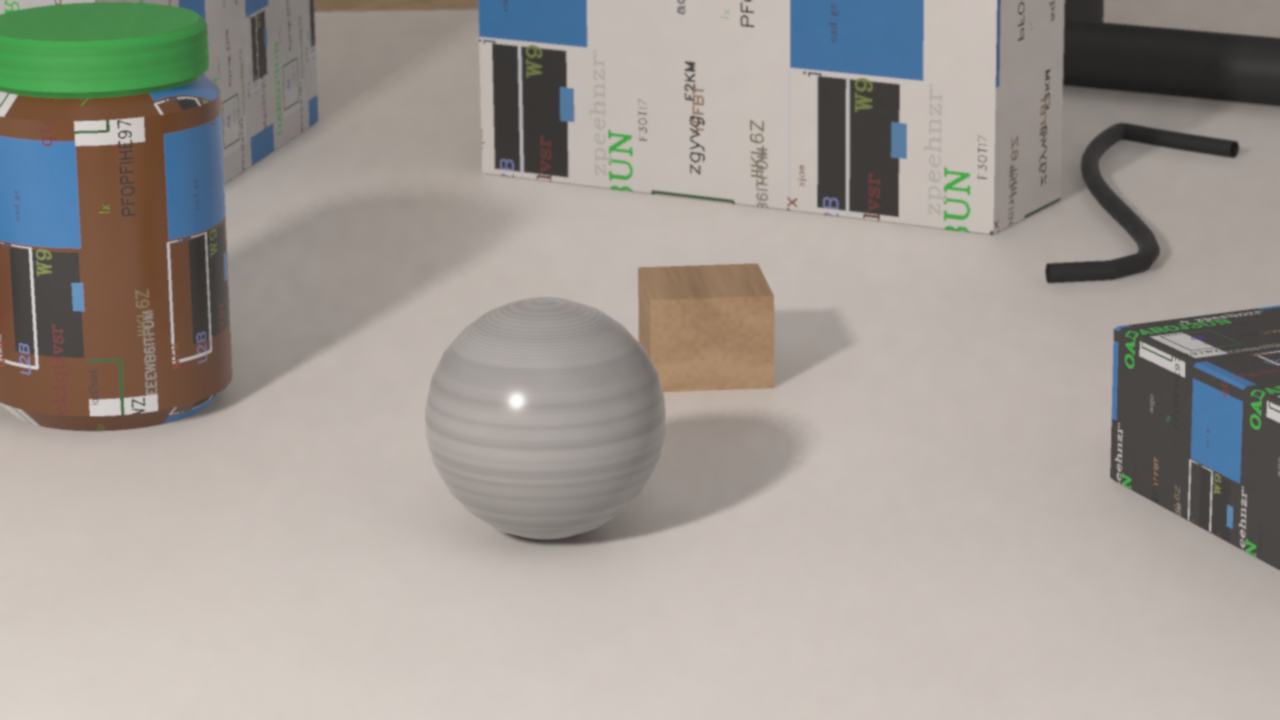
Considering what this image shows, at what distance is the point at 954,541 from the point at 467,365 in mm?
124

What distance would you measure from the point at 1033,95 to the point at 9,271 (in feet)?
1.212

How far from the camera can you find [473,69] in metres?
1.440

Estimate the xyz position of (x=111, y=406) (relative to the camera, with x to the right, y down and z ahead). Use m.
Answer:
(-0.138, 0.012, 0.964)

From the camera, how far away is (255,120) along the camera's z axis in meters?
1.277

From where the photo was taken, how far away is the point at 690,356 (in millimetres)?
1000

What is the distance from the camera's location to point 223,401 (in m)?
0.998

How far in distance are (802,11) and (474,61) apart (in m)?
0.297

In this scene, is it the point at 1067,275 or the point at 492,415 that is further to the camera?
the point at 1067,275

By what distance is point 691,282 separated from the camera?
101.2 centimetres

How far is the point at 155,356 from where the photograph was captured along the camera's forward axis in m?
0.965

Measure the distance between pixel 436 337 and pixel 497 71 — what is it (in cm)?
21.0

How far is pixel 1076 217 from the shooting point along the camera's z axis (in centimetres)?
119.1

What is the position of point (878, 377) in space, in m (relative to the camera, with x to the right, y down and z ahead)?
(0.066, 0.005, 1.013)

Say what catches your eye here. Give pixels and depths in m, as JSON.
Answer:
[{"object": "ball", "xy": [545, 418], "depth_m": 0.849}, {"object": "block", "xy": [707, 326], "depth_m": 0.998}]

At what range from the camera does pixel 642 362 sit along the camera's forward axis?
0.867 meters

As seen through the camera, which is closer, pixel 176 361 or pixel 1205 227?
pixel 176 361

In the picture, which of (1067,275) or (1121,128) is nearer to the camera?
(1067,275)
